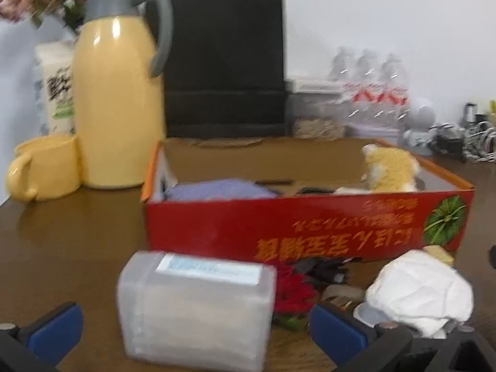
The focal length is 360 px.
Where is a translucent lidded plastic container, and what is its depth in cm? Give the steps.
Location: (197, 313)
Opposite edges: (116, 303), (270, 322)
Apparent size = √((270 - 116)² + (322 - 303)²) = 155 px
Actual size ≈ 8.5 cm
Distance from the camera = focal length · actual size / apparent size = 360 · 8.5 / 155 = 19.7 cm
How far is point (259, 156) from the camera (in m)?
0.495
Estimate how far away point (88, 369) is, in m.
0.208
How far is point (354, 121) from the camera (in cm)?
69.8
